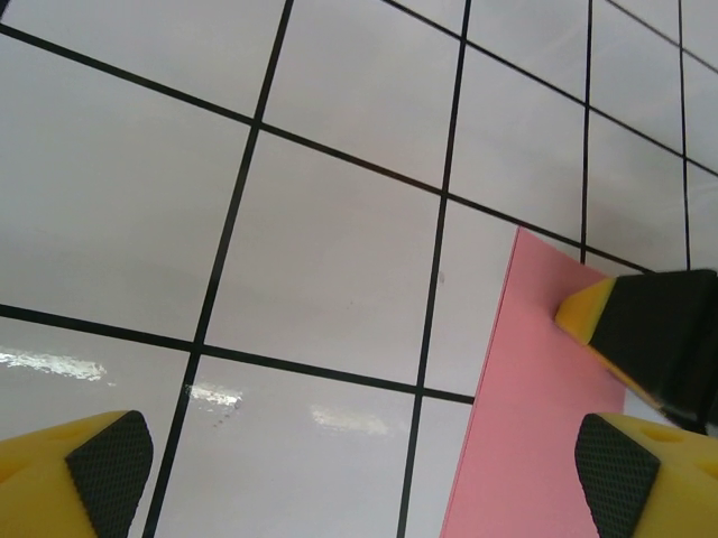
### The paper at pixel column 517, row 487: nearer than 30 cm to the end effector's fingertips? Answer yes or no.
Yes

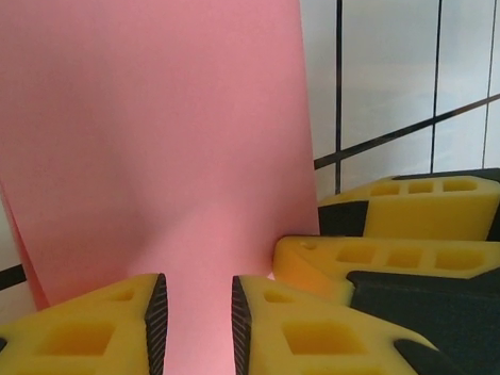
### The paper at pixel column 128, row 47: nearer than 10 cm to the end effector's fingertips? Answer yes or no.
Yes

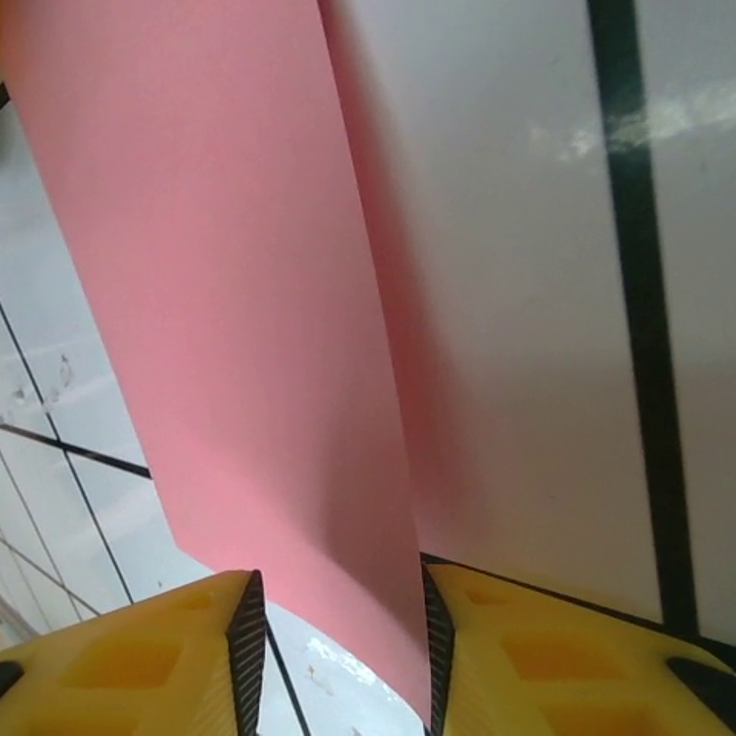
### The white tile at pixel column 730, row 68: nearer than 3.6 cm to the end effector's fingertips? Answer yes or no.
No

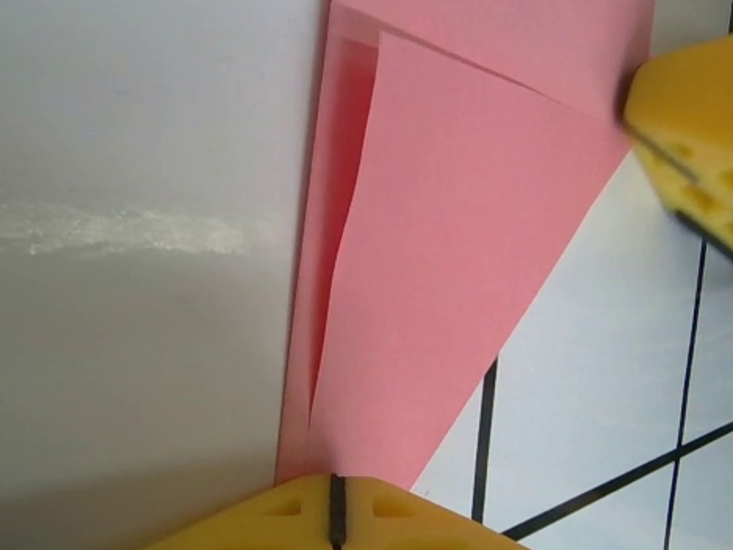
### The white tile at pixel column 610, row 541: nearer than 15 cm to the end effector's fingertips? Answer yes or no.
Yes

